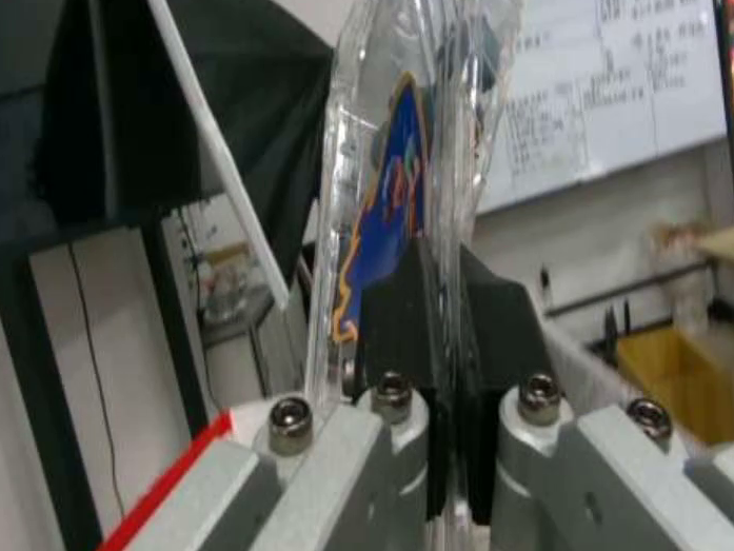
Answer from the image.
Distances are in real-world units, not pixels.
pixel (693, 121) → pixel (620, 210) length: 48 centimetres
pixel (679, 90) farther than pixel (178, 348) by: 104 centimetres
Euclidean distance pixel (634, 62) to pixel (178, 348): 225 centimetres
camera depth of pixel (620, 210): 272 centimetres
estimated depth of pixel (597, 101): 240 centimetres
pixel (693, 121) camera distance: 243 centimetres
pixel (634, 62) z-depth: 237 centimetres
